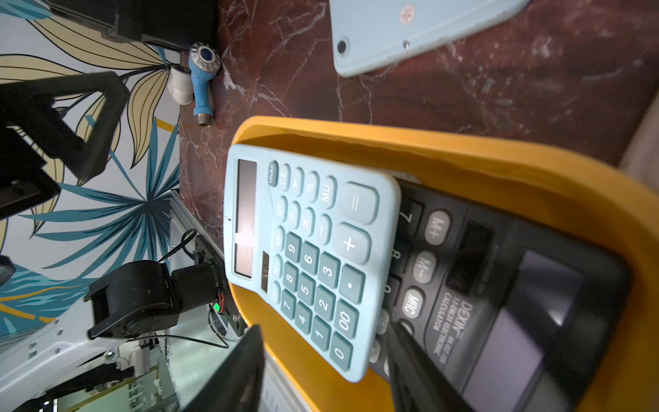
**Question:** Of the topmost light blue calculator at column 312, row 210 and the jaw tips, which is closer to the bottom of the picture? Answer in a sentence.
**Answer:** The jaw tips are closer to the bottom edge than the topmost light blue calculator at column 312, row 210.

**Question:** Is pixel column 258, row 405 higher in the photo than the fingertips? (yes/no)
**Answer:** No.

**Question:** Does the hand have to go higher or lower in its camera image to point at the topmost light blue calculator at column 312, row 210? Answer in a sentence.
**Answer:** Judging by the wrist camera, the tool tip reaches alignment with the topmost light blue calculator at column 312, row 210 by moving up.

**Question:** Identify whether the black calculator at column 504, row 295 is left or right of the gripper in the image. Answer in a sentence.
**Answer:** Measured against the claw, the black calculator at column 504, row 295 lies right.

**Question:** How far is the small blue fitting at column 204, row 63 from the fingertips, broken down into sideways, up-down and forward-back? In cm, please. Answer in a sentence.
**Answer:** The end effector reaches the small blue fitting with its fingertips after moving 16.7cm to the left, 10.5cm up and 30.1cm forward.

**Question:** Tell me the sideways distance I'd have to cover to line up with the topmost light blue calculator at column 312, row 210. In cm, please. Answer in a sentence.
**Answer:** To line the gripper up with the topmost light blue calculator at column 312, row 210, it needs to move 0.8cm to the left.

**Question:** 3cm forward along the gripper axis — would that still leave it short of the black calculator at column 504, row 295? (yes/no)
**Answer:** no

